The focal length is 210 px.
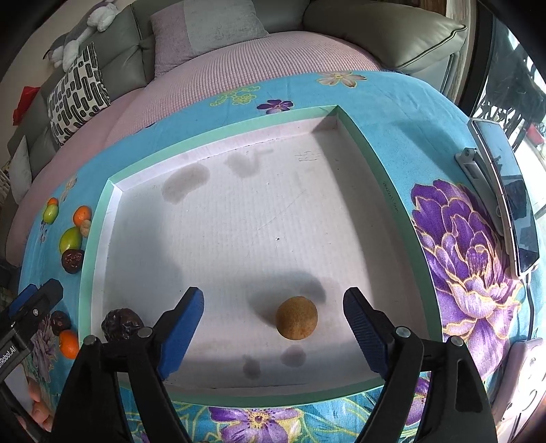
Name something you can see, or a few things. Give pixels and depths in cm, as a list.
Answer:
- round brown fruit [295,318]: 11.2 cm

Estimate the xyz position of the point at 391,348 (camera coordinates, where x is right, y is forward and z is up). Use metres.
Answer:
(0.046, 0.061, -0.043)

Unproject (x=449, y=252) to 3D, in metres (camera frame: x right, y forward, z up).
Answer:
(0.142, 0.122, -0.015)

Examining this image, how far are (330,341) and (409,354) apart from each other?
0.073m

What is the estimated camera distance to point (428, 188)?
148 millimetres

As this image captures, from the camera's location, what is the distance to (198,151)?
207 millimetres

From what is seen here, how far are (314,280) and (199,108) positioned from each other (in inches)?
12.16

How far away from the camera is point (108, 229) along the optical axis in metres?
0.199

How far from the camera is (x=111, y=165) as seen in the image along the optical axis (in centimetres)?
27.8

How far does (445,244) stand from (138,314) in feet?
0.886

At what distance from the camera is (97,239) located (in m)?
0.181

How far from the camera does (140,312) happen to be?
0.153 metres

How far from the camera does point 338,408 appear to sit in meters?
0.099

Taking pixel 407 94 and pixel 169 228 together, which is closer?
pixel 169 228

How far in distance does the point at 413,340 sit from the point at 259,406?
0.284ft

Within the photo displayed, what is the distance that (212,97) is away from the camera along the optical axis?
11.42 inches

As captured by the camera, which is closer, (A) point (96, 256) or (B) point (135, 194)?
(A) point (96, 256)

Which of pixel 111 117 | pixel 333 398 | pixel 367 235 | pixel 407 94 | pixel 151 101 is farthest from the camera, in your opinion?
pixel 111 117
